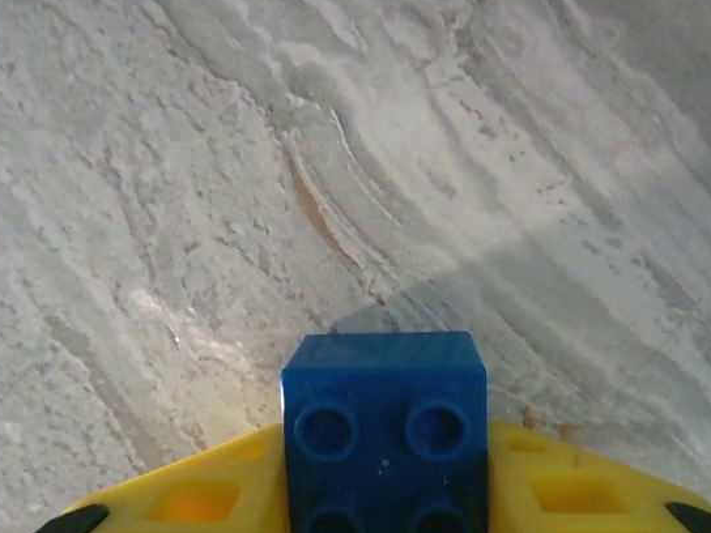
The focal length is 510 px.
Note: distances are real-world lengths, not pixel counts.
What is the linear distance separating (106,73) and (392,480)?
3.47 inches

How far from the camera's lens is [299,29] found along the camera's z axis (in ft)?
0.297

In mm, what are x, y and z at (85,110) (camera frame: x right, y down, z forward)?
(-51, -30, 98)

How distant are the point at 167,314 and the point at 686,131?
0.101 metres

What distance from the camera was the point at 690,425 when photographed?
92 millimetres

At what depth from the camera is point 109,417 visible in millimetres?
107

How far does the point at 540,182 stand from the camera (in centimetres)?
8.9

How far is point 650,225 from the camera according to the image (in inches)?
3.45

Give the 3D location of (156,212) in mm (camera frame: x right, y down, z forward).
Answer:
(-38, -10, 99)

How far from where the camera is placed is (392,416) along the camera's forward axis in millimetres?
78

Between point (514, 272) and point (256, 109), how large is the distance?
0.056 metres

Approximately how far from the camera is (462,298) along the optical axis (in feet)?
0.308

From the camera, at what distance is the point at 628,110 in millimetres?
85

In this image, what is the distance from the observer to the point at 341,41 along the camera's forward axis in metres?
0.090

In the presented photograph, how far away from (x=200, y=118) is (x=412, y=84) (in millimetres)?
39

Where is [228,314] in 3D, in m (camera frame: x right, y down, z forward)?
(-0.025, 0.009, 0.100)

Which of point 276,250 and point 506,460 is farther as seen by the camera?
point 276,250

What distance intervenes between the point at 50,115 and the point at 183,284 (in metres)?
0.041

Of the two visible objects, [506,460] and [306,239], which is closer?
[506,460]

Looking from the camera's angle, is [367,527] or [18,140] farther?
[18,140]

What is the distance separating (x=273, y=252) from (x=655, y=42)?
77 millimetres
